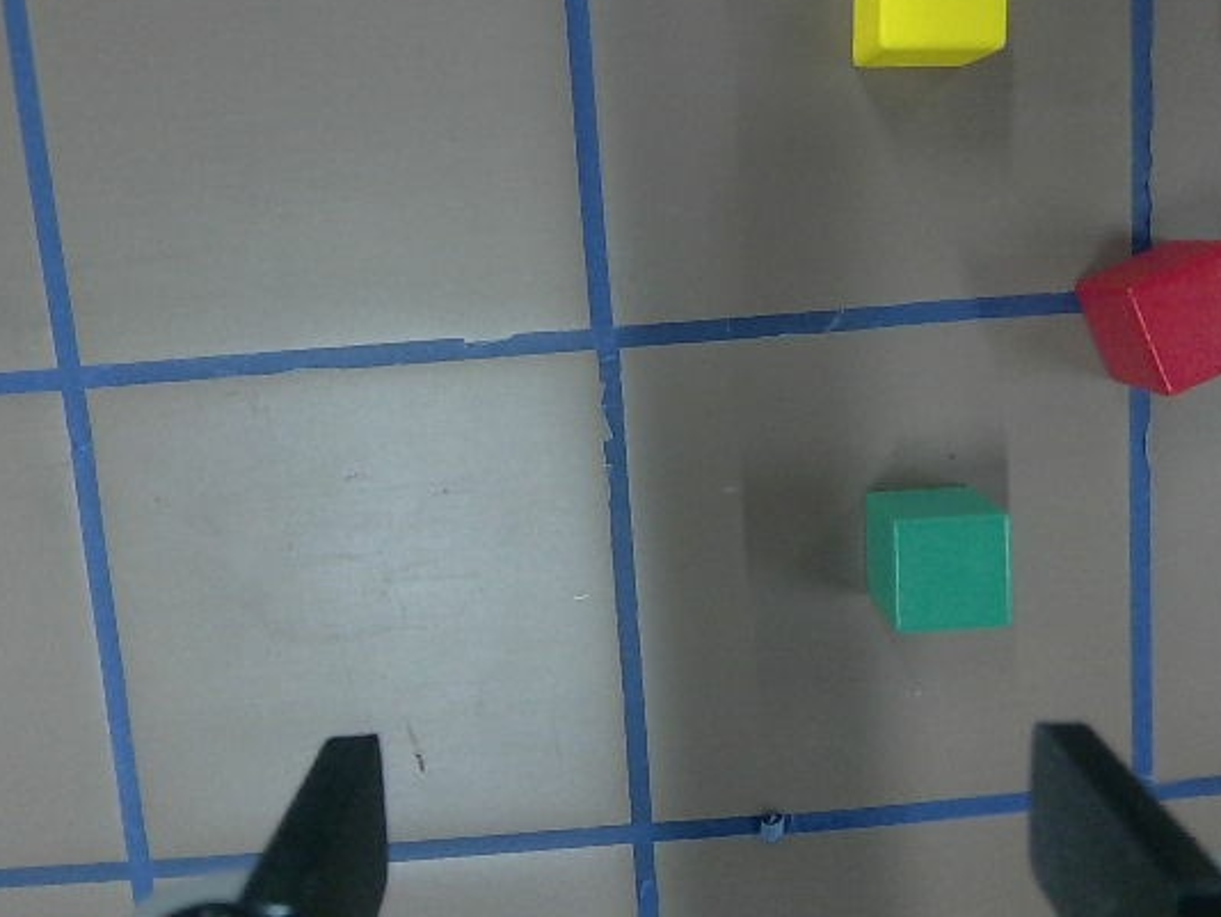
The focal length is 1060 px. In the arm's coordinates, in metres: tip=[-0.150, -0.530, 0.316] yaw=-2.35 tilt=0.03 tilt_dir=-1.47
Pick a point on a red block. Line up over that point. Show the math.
Red block: pixel (1176, 316)
Spot straight below the gripper: (635, 437)
Offset right in the picture ≈ 0.218 m
Offset up in the picture ≈ 0.052 m
Picture right, in the arm's axes = (cos(yaw), sin(yaw)) = (cos(-2.35), sin(-2.35)) = (-0.703, -0.711)
Picture up, in the arm's axes = (-sin(yaw), cos(yaw)) = (0.711, -0.703)
Move = offset right * picture right + offset up * picture up = 0.218 * (-0.703, -0.711) + 0.052 * (0.711, -0.703) = (-0.116, -0.192) m
Goal = tip + move = (-0.150, -0.530) + (-0.116, -0.192) = (-0.266, -0.722) m
Length of the move = sqrt((-0.116)^2 + (-0.192)^2) = 0.224 m
Lined up already (within 0.02 m)? 0.224 >= 0.02, so no
